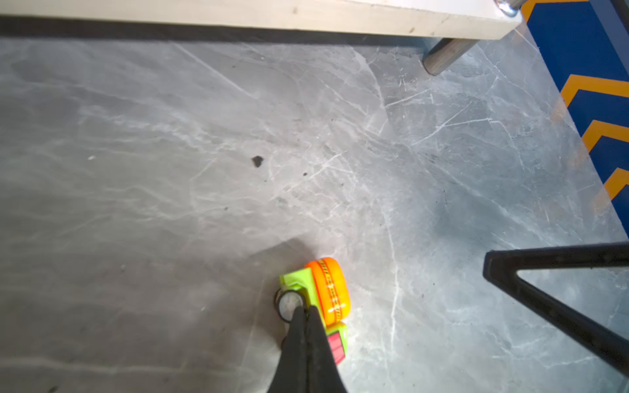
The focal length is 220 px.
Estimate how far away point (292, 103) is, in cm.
15.8
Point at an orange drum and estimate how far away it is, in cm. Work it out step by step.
Pixel: (333, 292)
Edges: (318, 294), (346, 285)
Span in pixels = sqrt((346 - 318)**2 + (294 - 285)**2) = 29 px
Real span ~ 1.5 cm
Depth = focal length * real span / span in pixels = 220 * 1.5 / 29 = 11.4 cm
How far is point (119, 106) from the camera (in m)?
0.117
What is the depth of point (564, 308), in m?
0.111
